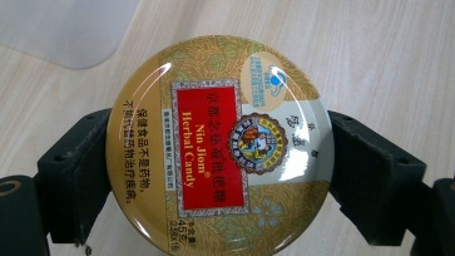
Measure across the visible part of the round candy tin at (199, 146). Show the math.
Physical size ≈ 6.4 cm
Edge pixels: (107, 146), (332, 146)
Size in the image = 332 - 107 = 225 px
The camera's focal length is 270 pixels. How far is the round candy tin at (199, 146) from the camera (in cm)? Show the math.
Depth = focal length · physical size / size in the image = 270 · 6.4 / 225 = 7.7 cm
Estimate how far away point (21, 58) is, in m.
0.188
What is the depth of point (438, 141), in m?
0.171
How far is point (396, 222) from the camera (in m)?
0.067
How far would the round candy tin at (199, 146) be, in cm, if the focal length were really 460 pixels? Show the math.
Depth = focal length · physical size / size in the image = 460 · 6.4 / 225 = 13.1 cm
